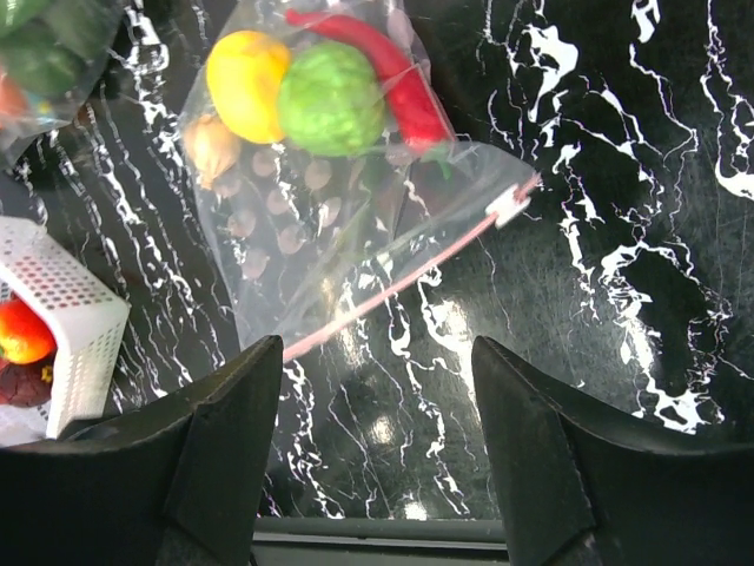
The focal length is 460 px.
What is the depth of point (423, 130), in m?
0.30
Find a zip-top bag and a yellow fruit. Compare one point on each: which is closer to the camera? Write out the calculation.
Zip-top bag: pixel (355, 254), depth ≈ 38.6 cm
Yellow fruit: pixel (245, 84), depth ≈ 30.7 cm
Depths: 30.7 < 38.6
Closer: yellow fruit
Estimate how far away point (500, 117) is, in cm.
31.4
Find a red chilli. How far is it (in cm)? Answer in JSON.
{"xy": [395, 78], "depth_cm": 29.4}
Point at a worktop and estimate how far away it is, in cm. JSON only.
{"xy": [613, 235], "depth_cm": 30.6}
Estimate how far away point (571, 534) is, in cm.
7.4
